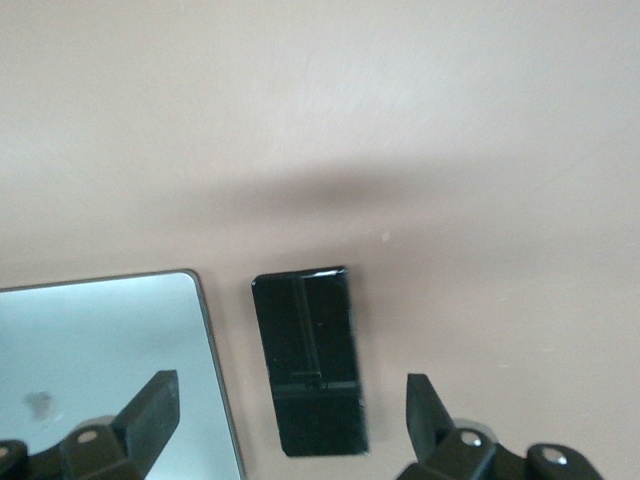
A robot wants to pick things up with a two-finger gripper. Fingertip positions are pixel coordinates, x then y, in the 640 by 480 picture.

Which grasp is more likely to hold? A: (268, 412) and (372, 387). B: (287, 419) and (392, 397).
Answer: A

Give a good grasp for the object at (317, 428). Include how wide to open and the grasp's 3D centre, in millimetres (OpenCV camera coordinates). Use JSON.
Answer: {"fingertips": [[258, 368], [370, 359]], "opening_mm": 90, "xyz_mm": [-7, 97, 305]}

